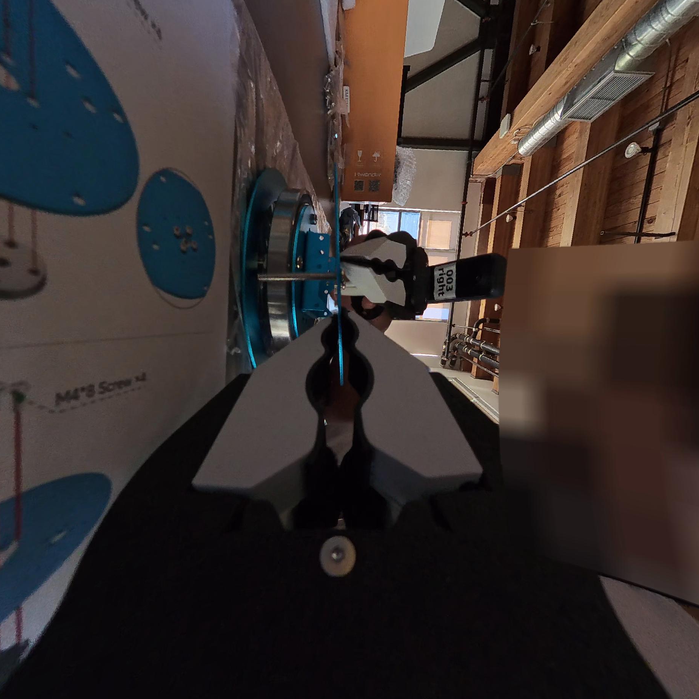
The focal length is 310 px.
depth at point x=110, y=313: 61mm
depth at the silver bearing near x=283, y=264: 135mm
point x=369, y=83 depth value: 432mm
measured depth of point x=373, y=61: 421mm
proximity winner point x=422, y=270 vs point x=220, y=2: point x=220, y=2
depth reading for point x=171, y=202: 78mm
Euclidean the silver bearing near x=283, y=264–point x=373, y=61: 471mm
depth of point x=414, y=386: 91mm
